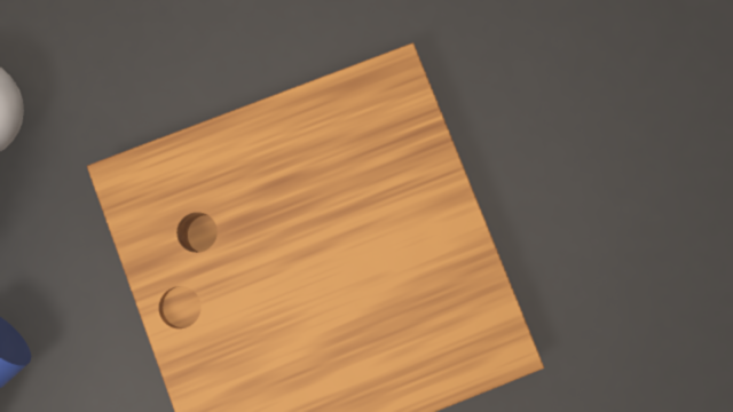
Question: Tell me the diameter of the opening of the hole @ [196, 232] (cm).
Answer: ~1.6 centimetres

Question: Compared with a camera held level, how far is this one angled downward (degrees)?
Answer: ~85°

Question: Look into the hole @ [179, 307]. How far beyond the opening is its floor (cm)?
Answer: ~0.6 centimetres

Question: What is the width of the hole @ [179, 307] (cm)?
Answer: ~1.7 centimetres

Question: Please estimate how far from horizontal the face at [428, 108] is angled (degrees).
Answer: ~0°

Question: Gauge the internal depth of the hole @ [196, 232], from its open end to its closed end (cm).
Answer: ~1.8 centimetres

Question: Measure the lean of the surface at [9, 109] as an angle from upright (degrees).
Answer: ~12°

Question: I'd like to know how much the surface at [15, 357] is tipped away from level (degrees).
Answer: ~90°

